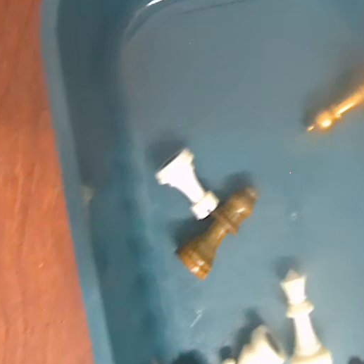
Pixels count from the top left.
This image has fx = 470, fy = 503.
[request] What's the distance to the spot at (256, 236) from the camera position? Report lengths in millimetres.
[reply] 223 mm
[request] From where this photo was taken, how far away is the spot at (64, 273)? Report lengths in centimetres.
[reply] 23.2 cm
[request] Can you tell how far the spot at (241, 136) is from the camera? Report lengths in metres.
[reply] 0.221 m
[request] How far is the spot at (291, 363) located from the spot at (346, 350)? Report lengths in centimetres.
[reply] 2.7 cm
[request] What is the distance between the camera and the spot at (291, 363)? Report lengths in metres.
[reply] 0.226 m
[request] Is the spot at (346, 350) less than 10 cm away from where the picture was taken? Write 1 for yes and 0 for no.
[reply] 0
